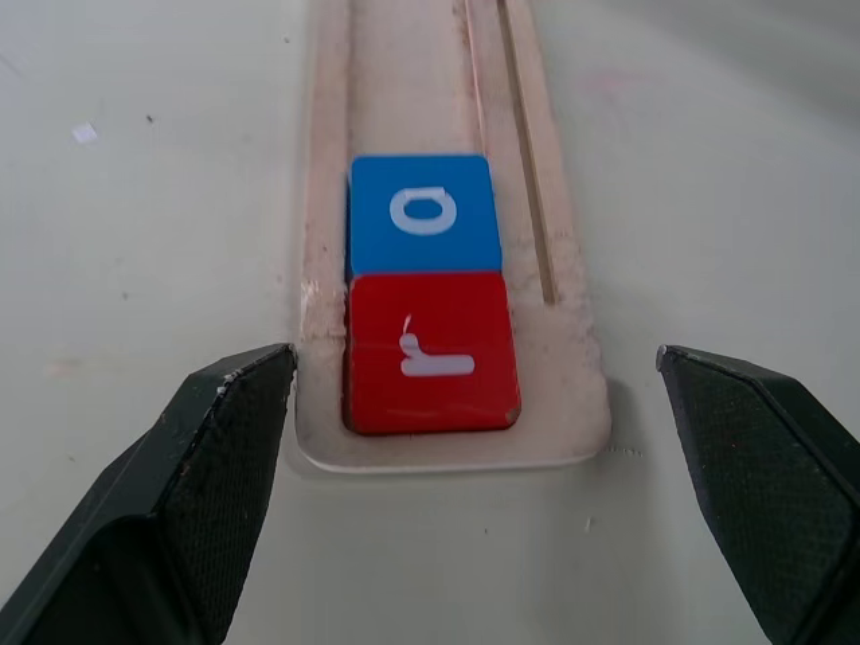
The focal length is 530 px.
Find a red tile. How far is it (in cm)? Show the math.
Position in the image: (432, 366)
Opposite edges: (348, 355), (512, 351)
Span in the image = sqrt((512 - 348)**2 + (355 - 351)**2) = 164 px
Actual span ~ 3.1 cm
Distance from the camera = focal length * actual span / span in the image = 530 * 3.1 / 164 = 10.0 cm
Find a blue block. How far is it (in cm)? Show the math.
Position in the image: (422, 211)
Opposite edges: (348, 217), (494, 210)
Span in the image = sqrt((494 - 348)**2 + (217 - 210)**2) = 146 px
Actual span ~ 3.1 cm
Distance from the camera = focal length * actual span / span in the image = 530 * 3.1 / 146 = 11.3 cm
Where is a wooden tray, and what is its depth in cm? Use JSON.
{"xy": [413, 74], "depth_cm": 14.2}
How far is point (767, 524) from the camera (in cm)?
7.0
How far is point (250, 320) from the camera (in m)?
0.11
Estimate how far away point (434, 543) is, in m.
0.09
